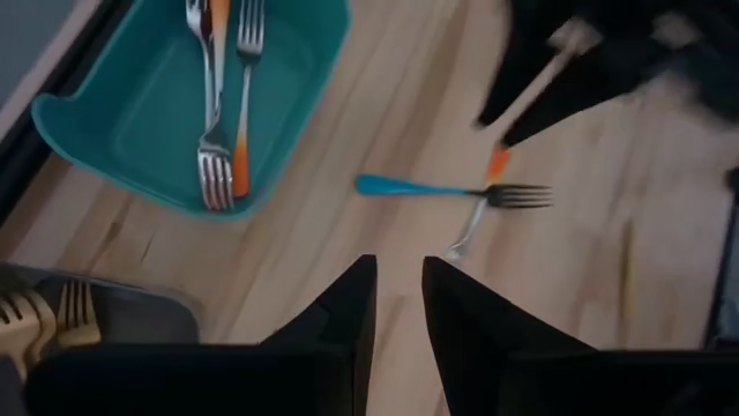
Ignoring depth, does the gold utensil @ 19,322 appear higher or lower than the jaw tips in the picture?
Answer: lower
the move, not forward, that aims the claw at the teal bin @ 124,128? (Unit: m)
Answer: 0.207 m to the left, then 0.017 m up
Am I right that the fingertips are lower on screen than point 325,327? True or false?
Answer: false
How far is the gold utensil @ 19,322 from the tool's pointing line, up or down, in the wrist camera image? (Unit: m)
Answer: 0.085 m down
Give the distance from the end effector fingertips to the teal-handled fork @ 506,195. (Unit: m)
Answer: 0.322 m
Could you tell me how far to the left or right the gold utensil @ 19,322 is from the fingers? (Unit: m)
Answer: 0.225 m to the left
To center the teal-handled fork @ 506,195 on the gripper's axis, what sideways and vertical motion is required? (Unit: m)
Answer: 0.133 m to the right, then 0.065 m down
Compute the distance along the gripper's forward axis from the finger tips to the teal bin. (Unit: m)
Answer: 0.200 m
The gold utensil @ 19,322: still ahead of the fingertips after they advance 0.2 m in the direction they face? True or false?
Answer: false
